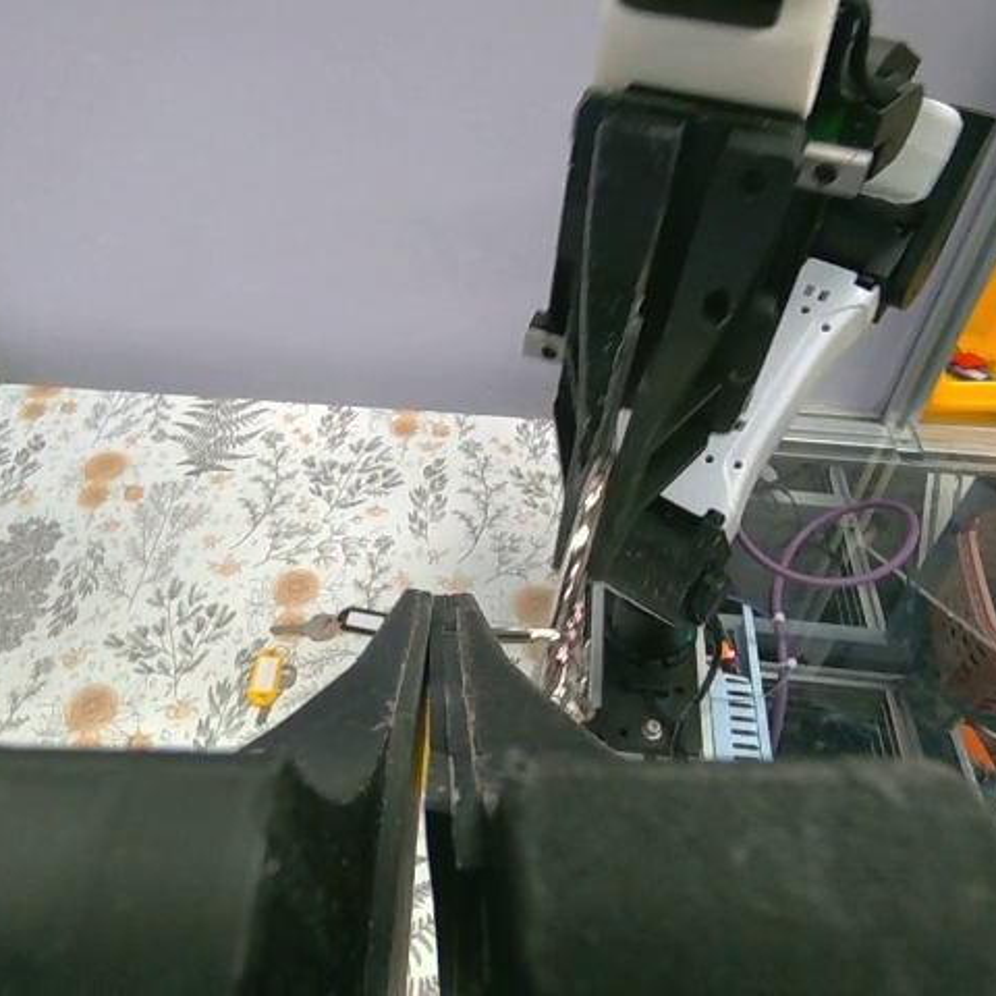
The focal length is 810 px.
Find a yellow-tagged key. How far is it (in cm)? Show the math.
Position in the image: (268, 669)
Opposite edges: (261, 708), (274, 647)
Span in the image = sqrt((274 - 261)^2 + (708 - 647)^2) = 62 px
Real span: about 4.9 cm
Depth = focal length * real span / span in the image = 810 * 4.9 / 62 = 64.0 cm
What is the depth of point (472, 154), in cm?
70.8
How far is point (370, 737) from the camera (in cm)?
8.0
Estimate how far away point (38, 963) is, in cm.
2.8
